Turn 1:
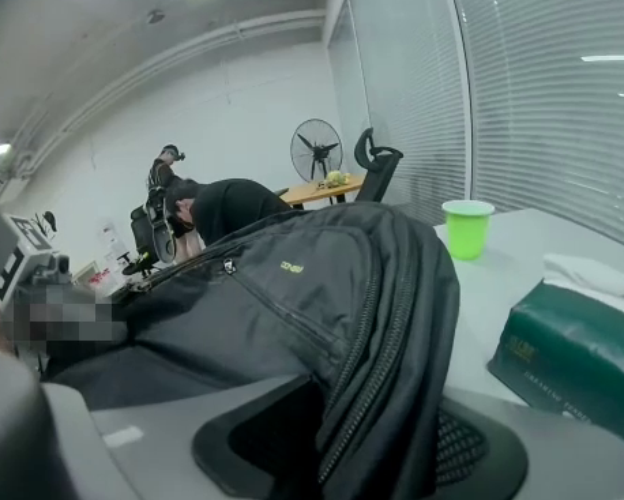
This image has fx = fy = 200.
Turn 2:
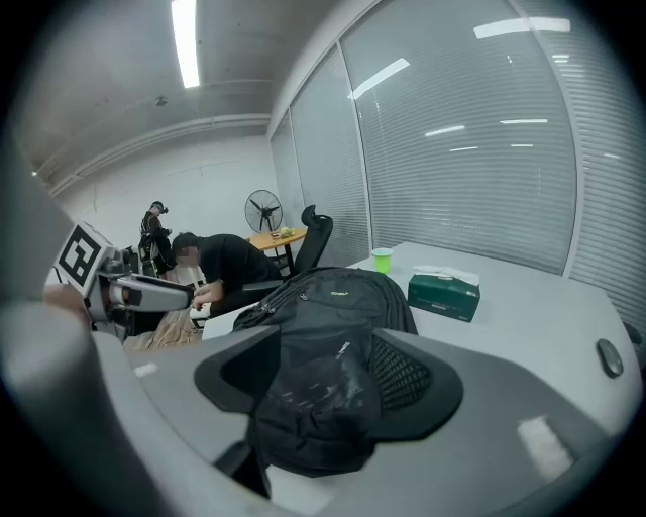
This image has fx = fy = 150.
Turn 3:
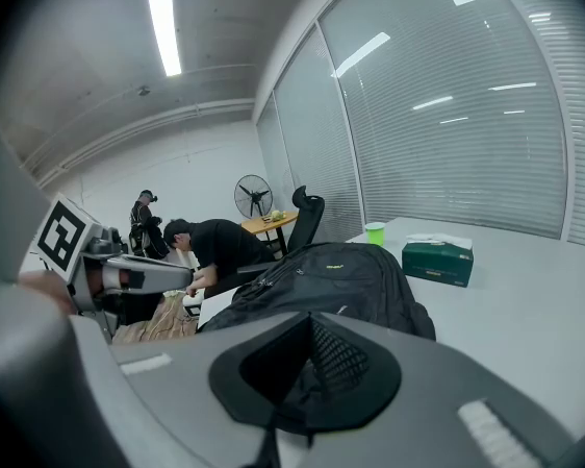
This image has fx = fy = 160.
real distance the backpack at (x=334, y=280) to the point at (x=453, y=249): 11 inches
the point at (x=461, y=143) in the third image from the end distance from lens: 24 inches
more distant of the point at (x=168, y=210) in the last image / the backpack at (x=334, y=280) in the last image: the point at (x=168, y=210) in the last image
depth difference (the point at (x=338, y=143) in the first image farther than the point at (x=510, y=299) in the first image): 79 inches
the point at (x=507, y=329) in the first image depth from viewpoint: 3 inches
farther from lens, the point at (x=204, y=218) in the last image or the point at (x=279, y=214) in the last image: the point at (x=204, y=218) in the last image
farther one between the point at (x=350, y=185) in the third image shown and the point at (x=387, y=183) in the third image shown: the point at (x=350, y=185) in the third image shown
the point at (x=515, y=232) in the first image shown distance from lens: 11 inches
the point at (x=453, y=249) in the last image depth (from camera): 9 inches
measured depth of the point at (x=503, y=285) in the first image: 7 inches
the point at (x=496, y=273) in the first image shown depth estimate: 8 inches
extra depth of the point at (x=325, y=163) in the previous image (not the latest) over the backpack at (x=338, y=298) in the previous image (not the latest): 35 inches
